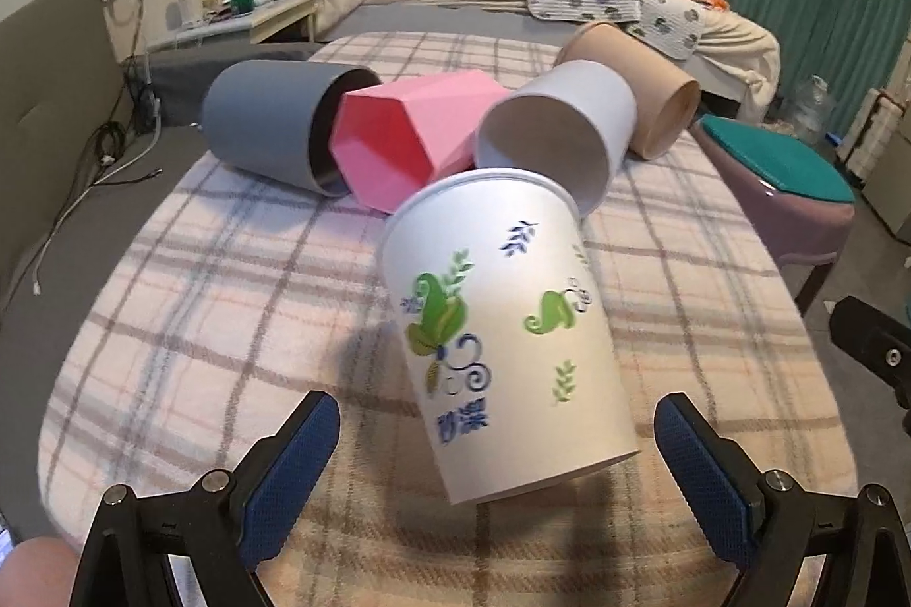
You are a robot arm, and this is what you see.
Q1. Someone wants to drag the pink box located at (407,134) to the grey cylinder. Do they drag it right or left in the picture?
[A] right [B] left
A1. B

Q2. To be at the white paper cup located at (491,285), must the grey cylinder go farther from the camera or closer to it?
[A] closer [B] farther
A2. A

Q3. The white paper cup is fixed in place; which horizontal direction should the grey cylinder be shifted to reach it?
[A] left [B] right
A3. B

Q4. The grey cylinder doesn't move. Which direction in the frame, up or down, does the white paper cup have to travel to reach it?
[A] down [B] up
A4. B

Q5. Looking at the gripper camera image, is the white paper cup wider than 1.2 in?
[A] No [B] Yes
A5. B

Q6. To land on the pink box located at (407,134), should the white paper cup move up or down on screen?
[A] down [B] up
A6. B

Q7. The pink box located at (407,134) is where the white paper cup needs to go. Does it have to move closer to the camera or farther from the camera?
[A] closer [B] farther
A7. B

